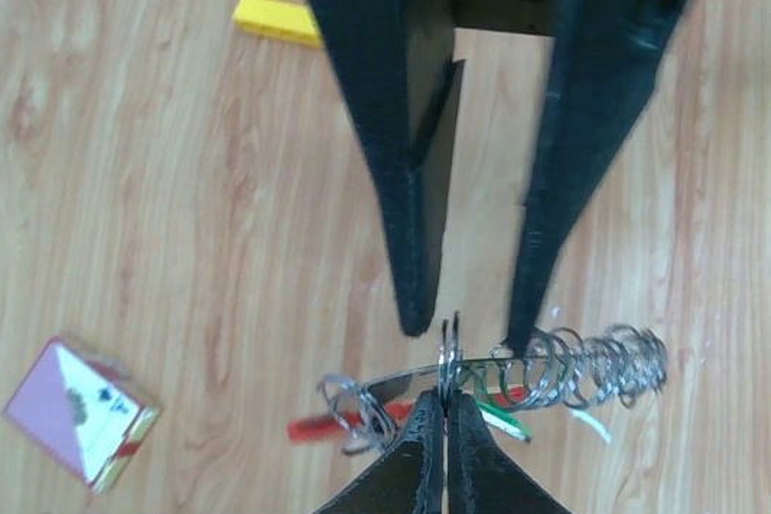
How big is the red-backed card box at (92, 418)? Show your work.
Actual size ≈ 9.4 cm
Edges: (31, 366), (133, 452)
Apparent size = √((133 − 31)² + (452 − 366)²) = 133 px
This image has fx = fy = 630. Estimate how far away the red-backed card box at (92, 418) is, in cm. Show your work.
Distance from the camera = focal length × actual size / apparent size = 630 × 9.4 / 133 = 44.5 cm
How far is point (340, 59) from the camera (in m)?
0.11
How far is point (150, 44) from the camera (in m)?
0.47
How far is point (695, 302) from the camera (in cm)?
38.4
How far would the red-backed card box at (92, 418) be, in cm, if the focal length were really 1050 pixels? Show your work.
Distance from the camera = focal length × actual size / apparent size = 1050 × 9.4 / 133 = 74.2 cm
